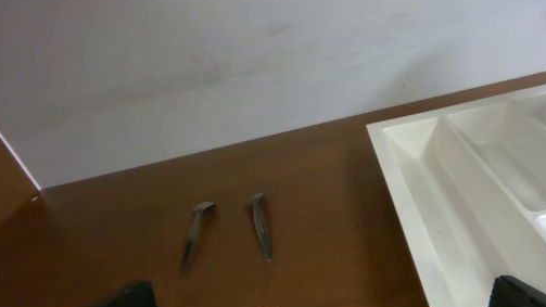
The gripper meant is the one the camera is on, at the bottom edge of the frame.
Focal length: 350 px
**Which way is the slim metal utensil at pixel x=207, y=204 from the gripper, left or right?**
Left, as far as I can tell.

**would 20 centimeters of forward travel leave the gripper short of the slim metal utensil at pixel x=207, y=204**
yes

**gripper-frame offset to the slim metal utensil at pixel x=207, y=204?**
You'd move 15.7 centimeters to the left, 17.2 centimeters down and 33.1 centimeters forward.

